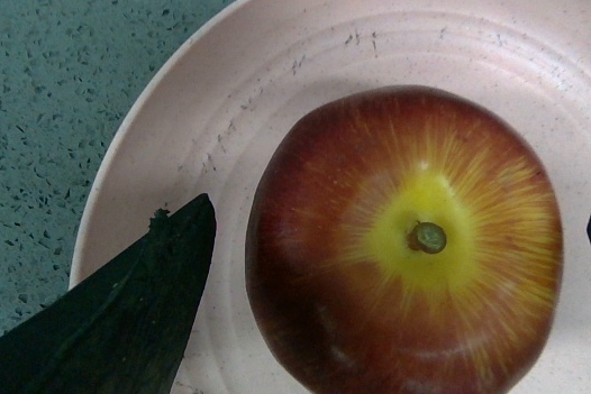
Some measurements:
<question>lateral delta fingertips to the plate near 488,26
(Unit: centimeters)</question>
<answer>right 4.1 cm</answer>
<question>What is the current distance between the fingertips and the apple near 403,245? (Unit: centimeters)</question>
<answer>1.4 cm</answer>
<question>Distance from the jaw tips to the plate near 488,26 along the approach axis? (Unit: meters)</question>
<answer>0.091 m</answer>
